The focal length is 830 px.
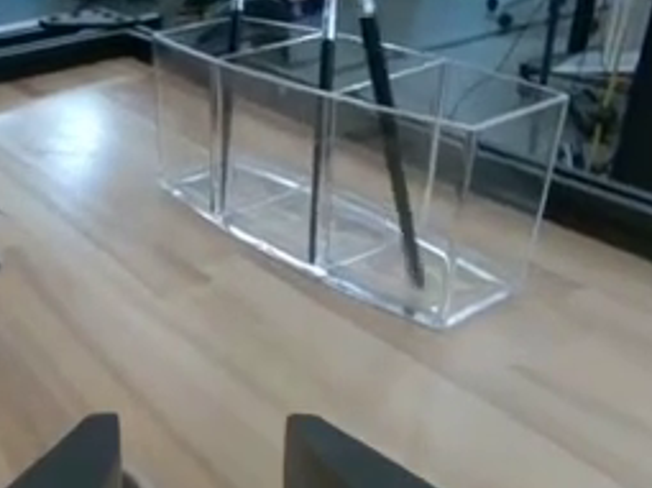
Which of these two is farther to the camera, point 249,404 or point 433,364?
point 433,364

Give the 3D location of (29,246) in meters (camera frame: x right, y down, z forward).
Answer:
(-0.135, 0.000, 0.364)

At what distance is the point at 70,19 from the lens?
0.665 m

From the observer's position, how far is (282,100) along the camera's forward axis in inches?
13.58

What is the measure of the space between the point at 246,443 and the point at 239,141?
0.164 m

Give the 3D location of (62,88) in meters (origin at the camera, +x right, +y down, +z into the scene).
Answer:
(-0.188, -0.113, 0.580)

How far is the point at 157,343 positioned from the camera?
30.2 cm

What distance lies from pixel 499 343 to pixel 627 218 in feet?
0.354

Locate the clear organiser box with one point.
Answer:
(476, 190)

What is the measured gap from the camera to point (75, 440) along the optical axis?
0.290 feet

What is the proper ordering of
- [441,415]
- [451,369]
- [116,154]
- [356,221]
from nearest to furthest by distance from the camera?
[441,415] → [451,369] → [356,221] → [116,154]

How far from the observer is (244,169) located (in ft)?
1.289

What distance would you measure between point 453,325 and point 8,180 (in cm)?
25.0

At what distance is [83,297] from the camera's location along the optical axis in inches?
12.93

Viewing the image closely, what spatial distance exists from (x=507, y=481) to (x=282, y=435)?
66mm

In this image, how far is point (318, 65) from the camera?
37.1 centimetres

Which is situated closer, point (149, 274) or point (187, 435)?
point (187, 435)

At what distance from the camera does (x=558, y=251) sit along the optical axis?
1.284 ft
